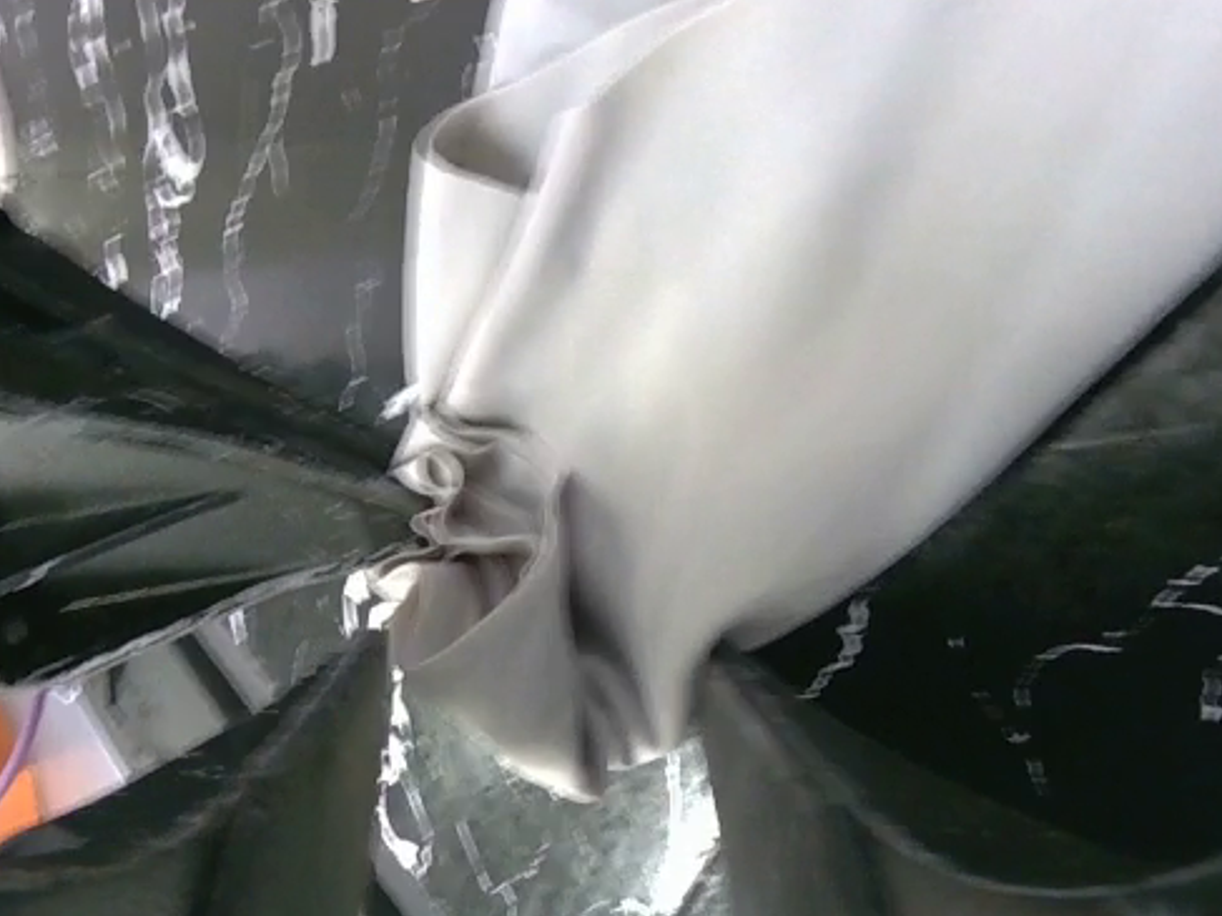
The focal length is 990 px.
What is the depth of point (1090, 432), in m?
0.102
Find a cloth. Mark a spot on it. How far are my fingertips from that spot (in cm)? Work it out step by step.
Where the fingertips would meet: at (537, 663), depth ≈ 14.9 cm
Cloth: at (771, 259), depth ≈ 11.7 cm
Forward = object depth - fingertip depth = 11.7 - 14.9 = -3.2 cm
Right of the fingertips ≈ 2.8 cm
Down from the fingertips ≈ -5.2 cm
Straight-line distance = sqrt(forward^2 + right^2 + down^2) = sqrt((-3.2)^2 + 2.8^2 + (-5.2)^2) = 6.7 cm
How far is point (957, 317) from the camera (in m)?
0.106
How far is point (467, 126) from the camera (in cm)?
13.7
